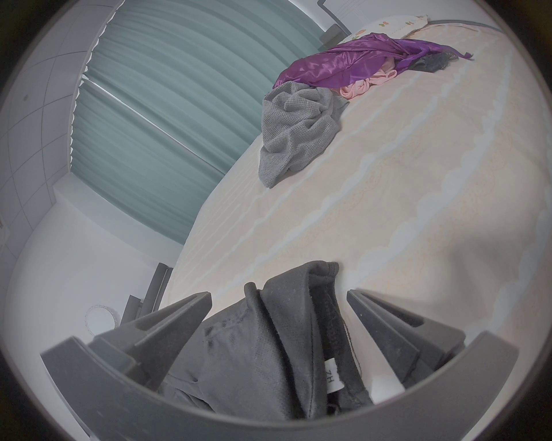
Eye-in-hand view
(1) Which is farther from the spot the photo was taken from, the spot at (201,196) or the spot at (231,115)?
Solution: The spot at (201,196)
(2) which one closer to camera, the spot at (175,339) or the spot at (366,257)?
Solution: The spot at (175,339)
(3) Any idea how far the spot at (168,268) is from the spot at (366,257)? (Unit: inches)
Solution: 104.3 in
